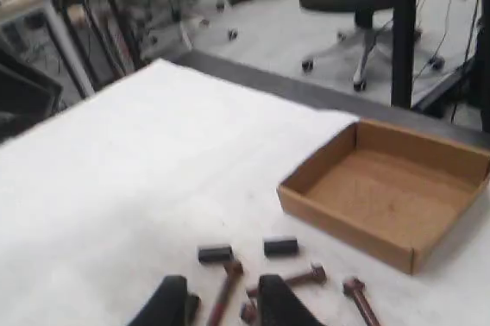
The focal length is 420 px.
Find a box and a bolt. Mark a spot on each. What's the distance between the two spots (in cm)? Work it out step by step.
Box: pixel (343, 226), depth ≈ 42.5 cm
Bolt: pixel (223, 294), depth ≈ 41.0 cm
Gap across the image ≈ 13.7 cm
Depth gap = 42.5 − 41.0 = 1.5 cm
Distance = √(gap across the image² + depth gap²) = √(13.7² + 1.5²) = 13.8 cm
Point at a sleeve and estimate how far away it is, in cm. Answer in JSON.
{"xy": [280, 247], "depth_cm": 43.3}
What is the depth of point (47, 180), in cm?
64.2
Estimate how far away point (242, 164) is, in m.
0.564
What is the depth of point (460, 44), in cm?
194.5
